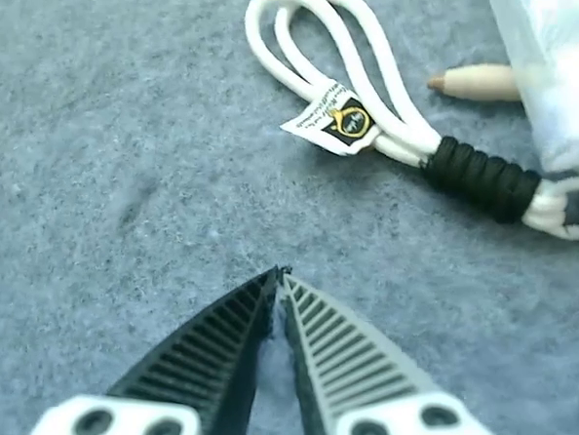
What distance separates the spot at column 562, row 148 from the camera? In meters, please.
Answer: ~0.12 m
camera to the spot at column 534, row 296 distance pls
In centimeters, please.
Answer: ~13 cm
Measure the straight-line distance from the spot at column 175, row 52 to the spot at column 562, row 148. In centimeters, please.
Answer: ~16 cm
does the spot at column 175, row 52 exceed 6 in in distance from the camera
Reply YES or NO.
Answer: YES
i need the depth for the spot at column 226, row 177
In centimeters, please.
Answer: ~18 cm
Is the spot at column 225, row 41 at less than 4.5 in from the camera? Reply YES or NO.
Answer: NO
